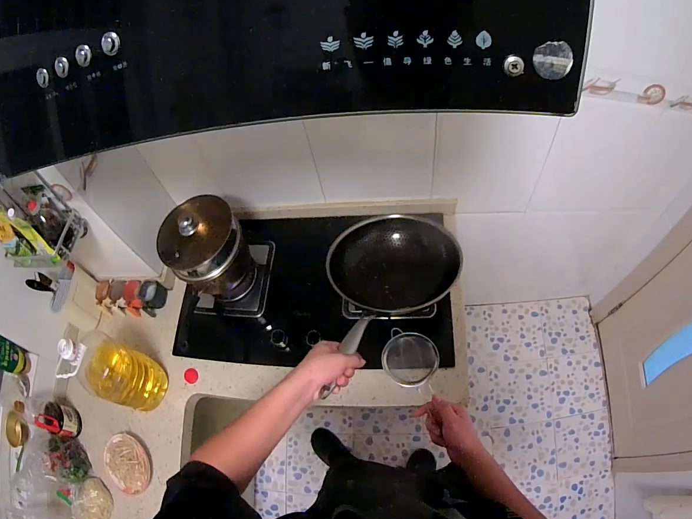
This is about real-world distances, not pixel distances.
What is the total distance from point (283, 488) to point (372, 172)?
4.481 feet

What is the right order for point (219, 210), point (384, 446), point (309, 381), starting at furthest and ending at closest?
point (384, 446) > point (219, 210) > point (309, 381)

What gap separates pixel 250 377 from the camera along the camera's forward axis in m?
0.89

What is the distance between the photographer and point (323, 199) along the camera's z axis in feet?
3.38

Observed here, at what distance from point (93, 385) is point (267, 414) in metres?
0.63

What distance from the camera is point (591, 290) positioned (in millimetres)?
1557

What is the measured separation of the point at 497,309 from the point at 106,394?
5.486 ft

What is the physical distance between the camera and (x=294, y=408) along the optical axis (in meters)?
0.51

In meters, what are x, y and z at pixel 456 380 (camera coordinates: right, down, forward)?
(0.256, 0.294, 0.813)

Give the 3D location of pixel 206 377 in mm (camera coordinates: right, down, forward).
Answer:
(-380, 319, 896)

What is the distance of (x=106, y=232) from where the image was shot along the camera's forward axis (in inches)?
32.74

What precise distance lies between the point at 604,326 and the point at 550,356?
0.32m

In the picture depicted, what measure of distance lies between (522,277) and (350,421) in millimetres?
1023

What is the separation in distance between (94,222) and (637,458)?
2192 millimetres

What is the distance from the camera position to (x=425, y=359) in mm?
604

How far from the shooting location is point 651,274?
3.393 ft

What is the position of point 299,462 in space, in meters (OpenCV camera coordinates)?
(-0.230, 0.910, 1.443)

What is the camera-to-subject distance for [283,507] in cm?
131.3

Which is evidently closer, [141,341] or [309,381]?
[309,381]

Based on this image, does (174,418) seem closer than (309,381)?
No

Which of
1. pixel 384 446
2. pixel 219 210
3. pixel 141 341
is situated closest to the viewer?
pixel 219 210

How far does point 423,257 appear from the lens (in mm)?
823
